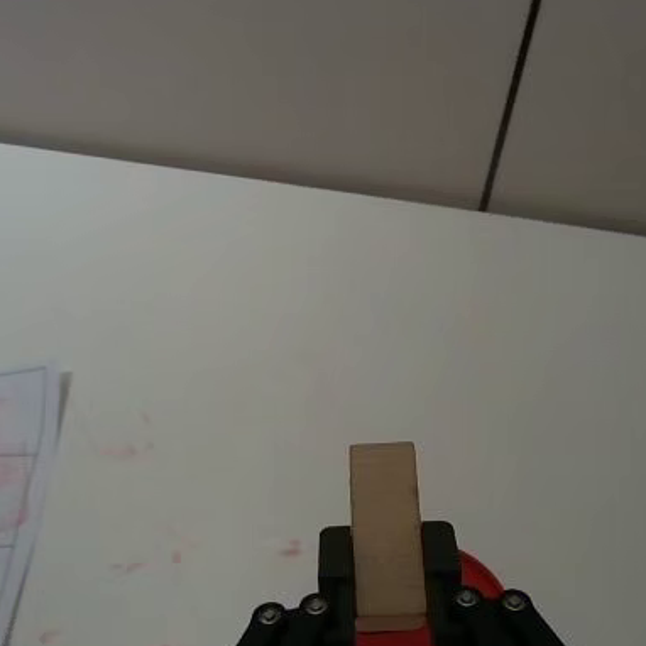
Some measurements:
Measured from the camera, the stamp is 0.17 m away.
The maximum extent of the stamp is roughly 0.05 m.
